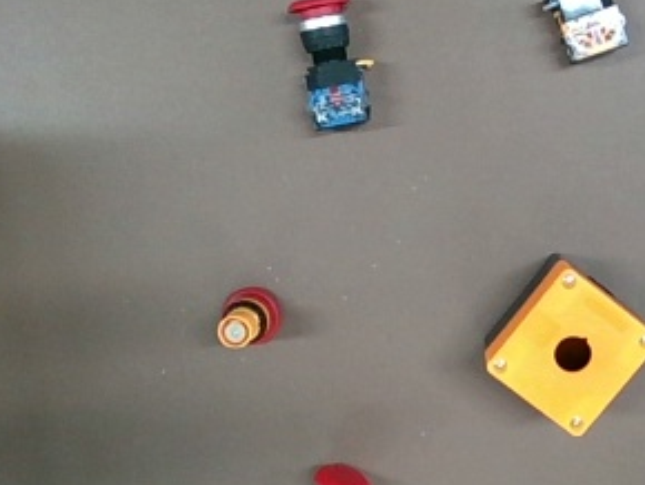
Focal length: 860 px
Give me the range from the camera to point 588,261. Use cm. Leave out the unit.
53.7

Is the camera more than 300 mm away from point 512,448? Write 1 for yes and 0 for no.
1

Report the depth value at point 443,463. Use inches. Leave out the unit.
22.5

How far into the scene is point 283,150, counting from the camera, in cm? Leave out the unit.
55.7

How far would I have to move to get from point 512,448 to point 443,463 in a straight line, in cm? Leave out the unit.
4.8

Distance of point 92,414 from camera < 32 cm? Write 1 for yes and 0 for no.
0

